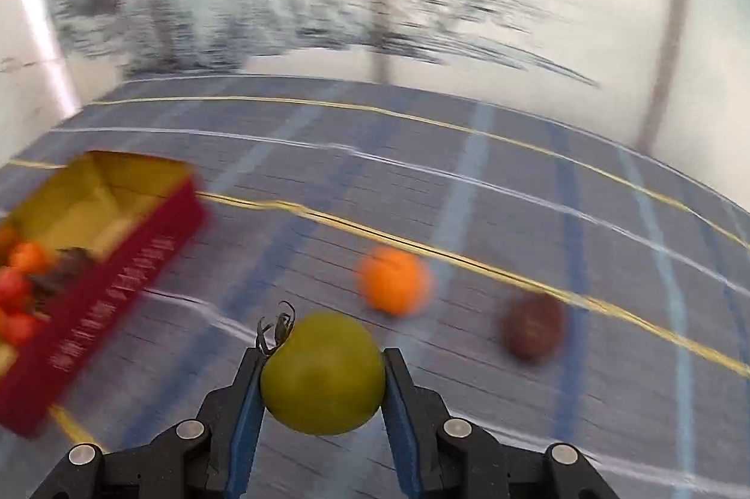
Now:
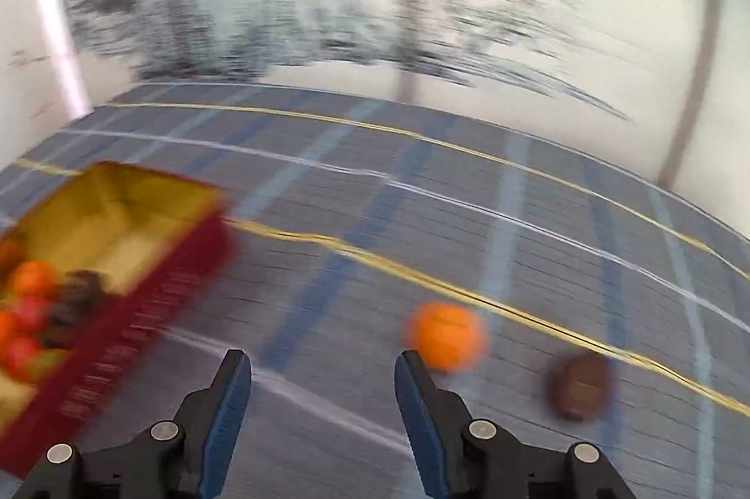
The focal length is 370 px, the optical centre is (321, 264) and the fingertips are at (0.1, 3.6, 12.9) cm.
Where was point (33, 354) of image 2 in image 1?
[26, 319]
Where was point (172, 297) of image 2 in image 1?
[148, 261]
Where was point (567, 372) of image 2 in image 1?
[520, 315]
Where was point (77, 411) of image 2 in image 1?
[65, 364]
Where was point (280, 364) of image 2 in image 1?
[244, 314]
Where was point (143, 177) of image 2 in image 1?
[124, 162]
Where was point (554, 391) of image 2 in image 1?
[506, 333]
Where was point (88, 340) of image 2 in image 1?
[74, 303]
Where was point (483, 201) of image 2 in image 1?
[445, 166]
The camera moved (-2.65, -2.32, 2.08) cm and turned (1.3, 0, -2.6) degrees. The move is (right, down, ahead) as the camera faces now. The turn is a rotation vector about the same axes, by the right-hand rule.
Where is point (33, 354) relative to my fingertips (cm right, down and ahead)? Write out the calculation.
In image 1: (26, 319)
Lens distortion: too large to triangulate
Estimated depth ~ 18.0 cm
Right of the camera ~ -18.6 cm
Down from the camera ~ 5.8 cm
From the fingertips = (right, down, depth) - fingertips = (-18.6, 5.8, 18.0) - (0.1, 3.6, 12.9) = (-18.7, 2.2, 5.1) cm
Between the fingers? no
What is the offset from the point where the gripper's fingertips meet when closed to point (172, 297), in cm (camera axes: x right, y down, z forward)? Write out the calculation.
In image 1: (148, 261)
Lens distortion: too large to triangulate
Estimated depth ~ 22.0 cm
Right of the camera ~ -9.4 cm
Down from the camera ~ 2.1 cm
From the fingertips = (right, down, depth) - fingertips = (-9.4, 2.1, 22.0) - (0.1, 3.6, 12.9) = (-9.5, -1.5, 9.1) cm
Between the fingers? no
